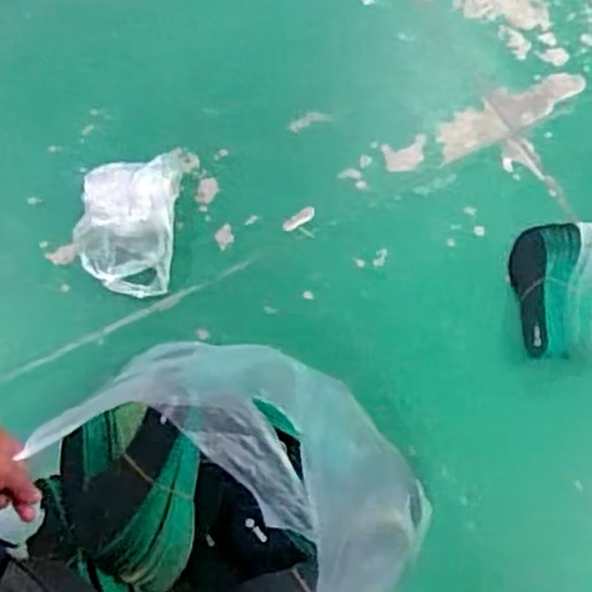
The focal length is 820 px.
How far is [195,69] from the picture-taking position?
6.355ft

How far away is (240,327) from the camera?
163.2 centimetres

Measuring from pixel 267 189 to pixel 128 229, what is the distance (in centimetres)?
31.6

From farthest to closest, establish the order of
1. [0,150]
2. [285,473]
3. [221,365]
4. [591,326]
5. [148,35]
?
[148,35]
[0,150]
[591,326]
[221,365]
[285,473]

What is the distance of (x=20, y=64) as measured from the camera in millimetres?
2038

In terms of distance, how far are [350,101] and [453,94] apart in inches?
9.18

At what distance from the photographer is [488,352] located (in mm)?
1605

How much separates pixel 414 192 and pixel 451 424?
494mm

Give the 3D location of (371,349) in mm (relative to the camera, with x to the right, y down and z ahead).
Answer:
(149, 105, 1628)

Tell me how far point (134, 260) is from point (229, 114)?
45.0cm

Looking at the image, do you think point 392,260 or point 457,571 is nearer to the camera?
point 457,571

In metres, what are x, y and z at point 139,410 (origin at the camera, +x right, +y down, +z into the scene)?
(-0.198, 0.144, 1.035)

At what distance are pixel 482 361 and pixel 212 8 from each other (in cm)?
110.5

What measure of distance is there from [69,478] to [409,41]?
4.414ft

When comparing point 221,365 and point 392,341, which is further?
point 392,341

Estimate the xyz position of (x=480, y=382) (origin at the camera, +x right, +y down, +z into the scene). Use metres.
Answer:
(0.356, 0.168, 1.591)

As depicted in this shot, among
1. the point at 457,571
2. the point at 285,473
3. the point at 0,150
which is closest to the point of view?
the point at 285,473

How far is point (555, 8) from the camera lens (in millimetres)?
1964

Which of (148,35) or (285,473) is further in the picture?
(148,35)

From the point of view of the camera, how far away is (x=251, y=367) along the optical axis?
46.68 inches

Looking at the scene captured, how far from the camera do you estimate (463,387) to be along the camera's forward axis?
1.591 m

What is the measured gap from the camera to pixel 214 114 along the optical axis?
185.8cm

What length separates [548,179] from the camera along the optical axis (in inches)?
68.85
